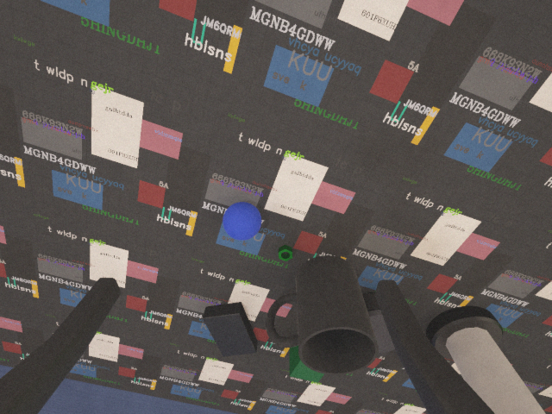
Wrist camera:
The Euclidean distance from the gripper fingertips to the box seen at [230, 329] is 12 in.
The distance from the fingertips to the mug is 7 in.
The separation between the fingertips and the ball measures 6 in.
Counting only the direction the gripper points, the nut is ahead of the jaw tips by 7 in.
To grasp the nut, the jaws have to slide right.
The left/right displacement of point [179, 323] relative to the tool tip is 5 in left.
